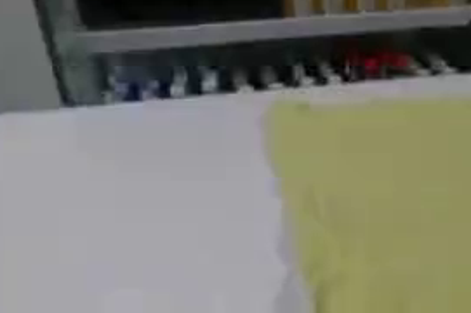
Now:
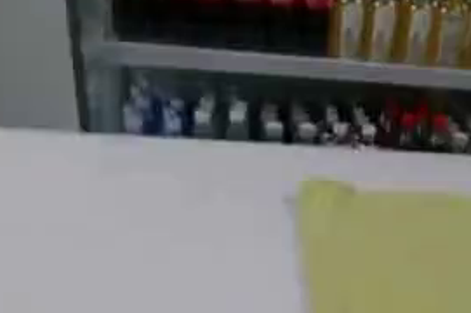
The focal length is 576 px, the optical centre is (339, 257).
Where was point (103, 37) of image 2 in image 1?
[73, 29]
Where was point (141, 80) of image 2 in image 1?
[116, 67]
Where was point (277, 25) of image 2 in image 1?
out of view
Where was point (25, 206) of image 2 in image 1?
[30, 168]
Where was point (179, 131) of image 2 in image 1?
hidden
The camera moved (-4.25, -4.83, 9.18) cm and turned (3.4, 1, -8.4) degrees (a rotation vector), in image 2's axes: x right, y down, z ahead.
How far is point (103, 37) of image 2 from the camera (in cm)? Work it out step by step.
In image 1: (73, 29)
Lens distortion: small
Corrected for the turn = (73, 29) rotated by (-3.4, -1, 8.4) degrees = (100, 30)
Parallax in y = 30 − 37 = -7 px, too small to triangulate
Estimated depth ≈ 110.2 cm
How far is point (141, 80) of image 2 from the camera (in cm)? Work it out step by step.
In image 1: (116, 67)
Lens distortion: small
Corrected for the turn = (116, 67) rotated by (-3.4, -1, 8.4) degrees = (136, 72)
Parallax in y = 72 − 80 = -8 px, too small to triangulate
Estimated depth ≈ 137.7 cm
